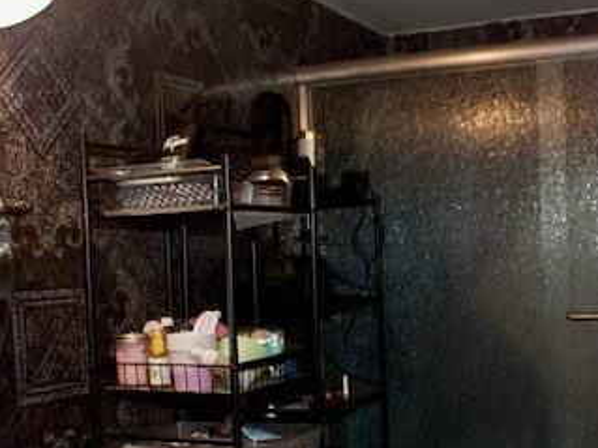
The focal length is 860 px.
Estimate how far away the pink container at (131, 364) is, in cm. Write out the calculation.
Edge pixels: (130, 332), (134, 388)
Real size ≈ 11.8 cm
Size in pixels = √((134 − 130)² + (388 − 332)²) = 56 px
Depth = focal length × real size ÷ size in pixels = 860 × 11.8 ÷ 56 = 181.2 cm
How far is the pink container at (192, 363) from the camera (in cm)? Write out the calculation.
Edge pixels: (188, 330), (188, 392)
Real size ≈ 12.8 cm
Size in pixels = 392 − 330 = 62 px
Depth = focal length × real size ÷ size in pixels = 860 × 12.8 ÷ 62 = 177.5 cm
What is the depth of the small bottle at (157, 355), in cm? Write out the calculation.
Edge pixels: (153, 319), (161, 390)
Real size ≈ 14.6 cm
Size in pixels = √((161 − 153)² + (390 − 319)²) = 71 px
Depth = focal length × real size ÷ size in pixels = 860 × 14.6 ÷ 71 = 176.8 cm
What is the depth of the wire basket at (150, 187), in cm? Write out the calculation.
Edge pixels: (99, 193), (223, 182)
Real size ≈ 25.3 cm
Size in pixels = √((223 − 99)² + (193 − 182)²) = 124 px
Depth = focal length × real size ÷ size in pixels = 860 × 25.3 ÷ 124 = 175.5 cm
